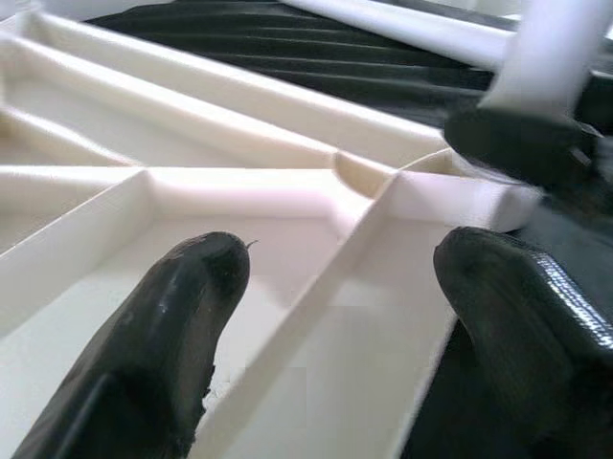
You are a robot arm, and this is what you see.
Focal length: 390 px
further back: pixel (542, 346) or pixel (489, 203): pixel (489, 203)
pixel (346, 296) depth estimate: 16.7 centimeters
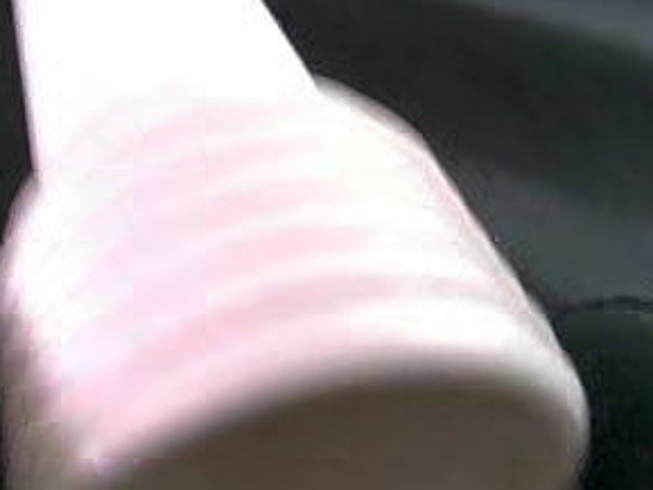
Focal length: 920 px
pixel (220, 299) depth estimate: 6.5 centimeters
